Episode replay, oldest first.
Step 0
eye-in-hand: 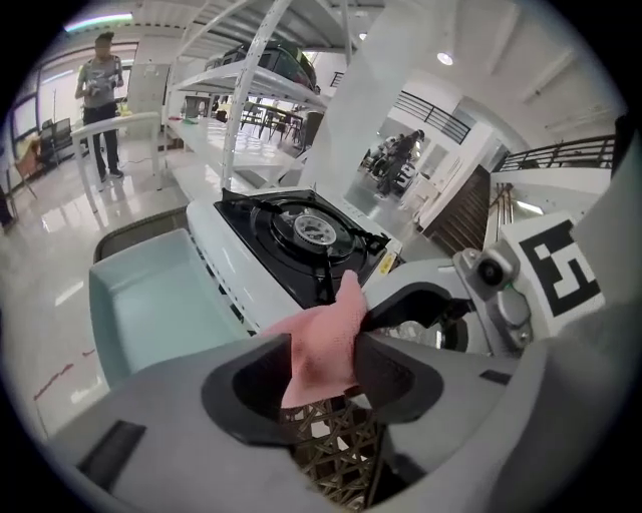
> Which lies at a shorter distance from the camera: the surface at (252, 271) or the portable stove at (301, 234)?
the surface at (252, 271)
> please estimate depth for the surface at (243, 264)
about 140 millimeters
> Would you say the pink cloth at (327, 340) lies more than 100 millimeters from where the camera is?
no
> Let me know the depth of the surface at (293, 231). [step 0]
about 201 millimeters
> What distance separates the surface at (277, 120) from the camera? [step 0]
about 2845 millimeters
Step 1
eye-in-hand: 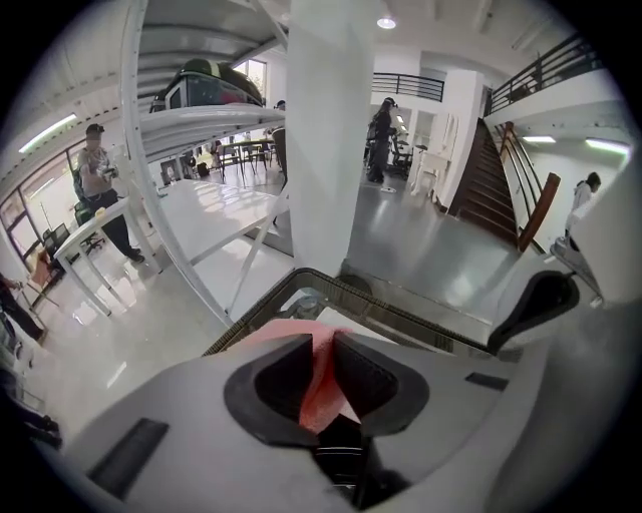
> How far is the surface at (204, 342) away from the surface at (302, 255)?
about 790 millimeters
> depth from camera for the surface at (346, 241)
about 816 millimeters
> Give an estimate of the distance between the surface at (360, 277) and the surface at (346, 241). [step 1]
about 245 millimeters
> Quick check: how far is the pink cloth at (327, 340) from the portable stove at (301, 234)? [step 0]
about 147 millimeters
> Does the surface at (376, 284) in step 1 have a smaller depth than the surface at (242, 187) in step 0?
yes
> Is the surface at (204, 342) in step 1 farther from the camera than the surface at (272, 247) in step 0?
yes
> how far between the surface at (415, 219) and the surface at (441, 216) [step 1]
about 581 millimeters
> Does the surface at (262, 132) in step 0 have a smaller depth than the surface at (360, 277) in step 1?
no
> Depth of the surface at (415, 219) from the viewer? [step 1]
about 1565 millimeters
